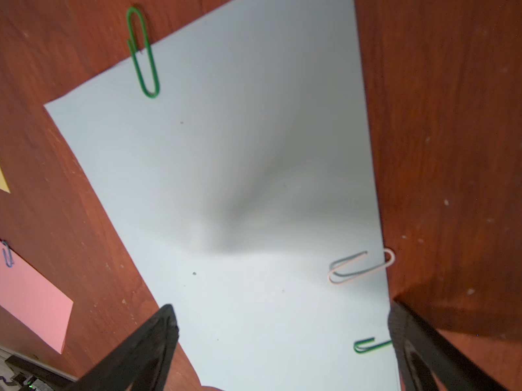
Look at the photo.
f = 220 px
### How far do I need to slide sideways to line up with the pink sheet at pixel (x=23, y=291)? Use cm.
left 26.5 centimetres

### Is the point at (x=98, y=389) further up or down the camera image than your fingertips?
down

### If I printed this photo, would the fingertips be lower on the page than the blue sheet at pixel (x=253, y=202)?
yes

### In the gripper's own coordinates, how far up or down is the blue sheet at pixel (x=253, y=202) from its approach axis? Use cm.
up 4.1 centimetres

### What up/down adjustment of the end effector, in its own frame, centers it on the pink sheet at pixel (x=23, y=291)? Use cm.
down 9.5 centimetres

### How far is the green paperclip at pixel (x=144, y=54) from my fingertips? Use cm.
approximately 11.4 centimetres

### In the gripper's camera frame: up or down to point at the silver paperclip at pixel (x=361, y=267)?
up

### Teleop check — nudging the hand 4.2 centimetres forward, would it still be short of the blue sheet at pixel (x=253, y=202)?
no

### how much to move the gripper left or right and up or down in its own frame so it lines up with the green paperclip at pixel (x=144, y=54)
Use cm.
left 5.5 centimetres / up 9.4 centimetres

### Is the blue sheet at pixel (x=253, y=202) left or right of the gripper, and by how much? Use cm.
left 1.4 centimetres

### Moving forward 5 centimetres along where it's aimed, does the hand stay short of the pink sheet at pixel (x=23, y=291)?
yes

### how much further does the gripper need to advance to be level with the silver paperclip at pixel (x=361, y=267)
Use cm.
approximately 0.7 centimetres

